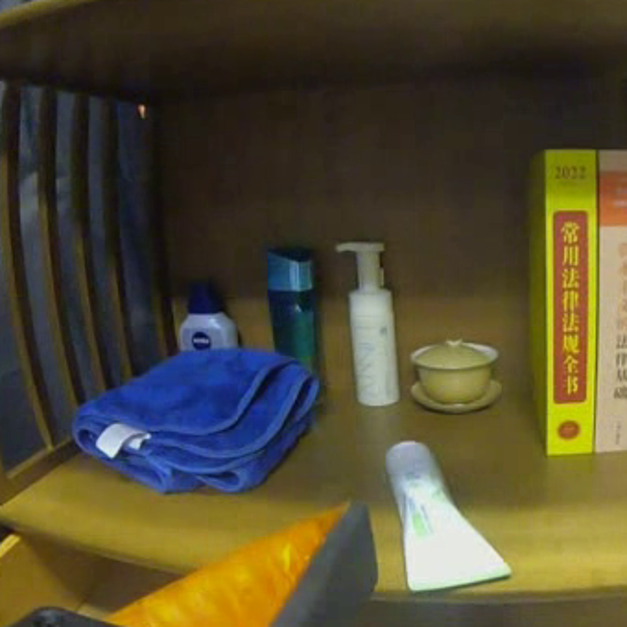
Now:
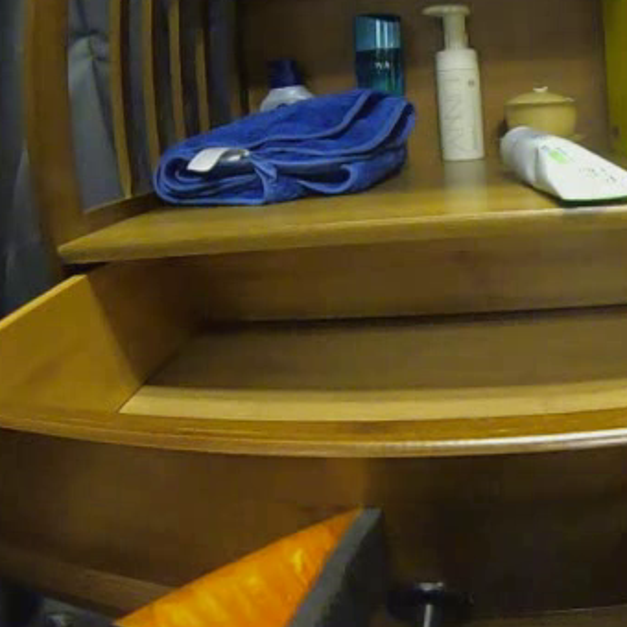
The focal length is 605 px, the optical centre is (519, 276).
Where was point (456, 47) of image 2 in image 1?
[369, 289]
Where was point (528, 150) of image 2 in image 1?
[399, 495]
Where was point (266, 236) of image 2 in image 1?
[164, 556]
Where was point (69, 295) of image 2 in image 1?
[8, 559]
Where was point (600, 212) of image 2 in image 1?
[448, 598]
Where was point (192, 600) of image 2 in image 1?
on the gripper
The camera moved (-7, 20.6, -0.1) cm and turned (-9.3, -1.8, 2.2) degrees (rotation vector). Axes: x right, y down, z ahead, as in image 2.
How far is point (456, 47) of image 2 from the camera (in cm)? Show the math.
In image 1: (369, 289)
Lens distortion: too large to triangulate
Depth ≈ 61.7 cm
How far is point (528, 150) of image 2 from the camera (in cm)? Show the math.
In image 1: (399, 495)
Lens distortion: too large to triangulate
Depth ≈ 41.4 cm
